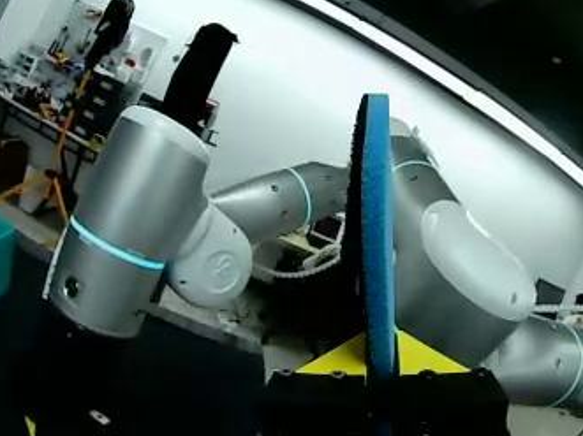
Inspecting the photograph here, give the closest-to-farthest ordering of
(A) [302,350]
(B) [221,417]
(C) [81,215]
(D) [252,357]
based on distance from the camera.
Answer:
(C) [81,215] < (B) [221,417] < (D) [252,357] < (A) [302,350]

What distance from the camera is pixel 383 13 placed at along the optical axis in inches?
104.69

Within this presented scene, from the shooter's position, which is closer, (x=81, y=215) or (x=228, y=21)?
(x=81, y=215)

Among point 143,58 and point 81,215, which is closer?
point 81,215

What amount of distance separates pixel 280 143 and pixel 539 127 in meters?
2.471

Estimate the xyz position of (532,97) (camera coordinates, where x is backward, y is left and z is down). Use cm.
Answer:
(-286.3, -225.2, -115.7)

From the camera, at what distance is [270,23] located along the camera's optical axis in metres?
2.974

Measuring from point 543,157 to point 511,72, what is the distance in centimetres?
119.2

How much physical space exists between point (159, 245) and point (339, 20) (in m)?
3.160

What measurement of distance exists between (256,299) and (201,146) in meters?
3.048

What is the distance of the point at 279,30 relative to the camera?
2991 millimetres

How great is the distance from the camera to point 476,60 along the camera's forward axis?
278.0cm

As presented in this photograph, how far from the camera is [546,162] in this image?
341.3 cm

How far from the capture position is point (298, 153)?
3.169m

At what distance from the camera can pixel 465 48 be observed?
275.6 cm

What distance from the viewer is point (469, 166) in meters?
3.333

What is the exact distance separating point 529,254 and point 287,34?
3.458 m

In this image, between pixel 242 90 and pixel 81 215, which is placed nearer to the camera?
pixel 81 215

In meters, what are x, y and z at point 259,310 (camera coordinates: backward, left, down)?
(-3.124, 0.292, 0.783)

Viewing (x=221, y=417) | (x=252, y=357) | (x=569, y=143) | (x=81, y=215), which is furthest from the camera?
(x=569, y=143)

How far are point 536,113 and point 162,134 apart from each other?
3674mm

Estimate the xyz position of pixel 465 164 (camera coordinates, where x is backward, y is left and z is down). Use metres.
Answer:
(-3.329, -1.693, -0.523)

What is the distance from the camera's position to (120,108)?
8.955 feet
